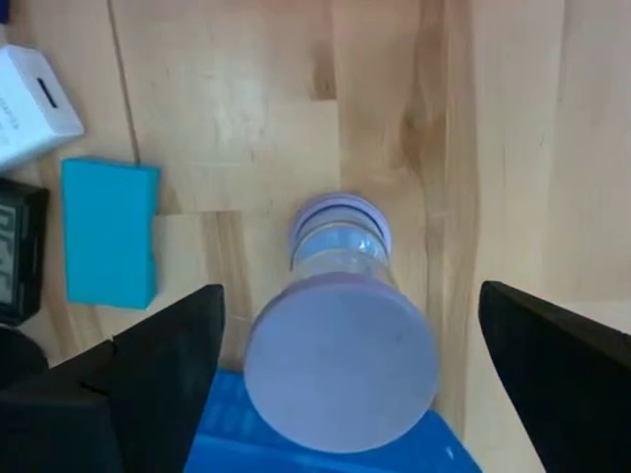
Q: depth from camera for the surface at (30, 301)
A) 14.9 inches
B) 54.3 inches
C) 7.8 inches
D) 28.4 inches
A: C
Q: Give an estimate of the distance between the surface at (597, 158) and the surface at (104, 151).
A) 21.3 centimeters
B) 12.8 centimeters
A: A
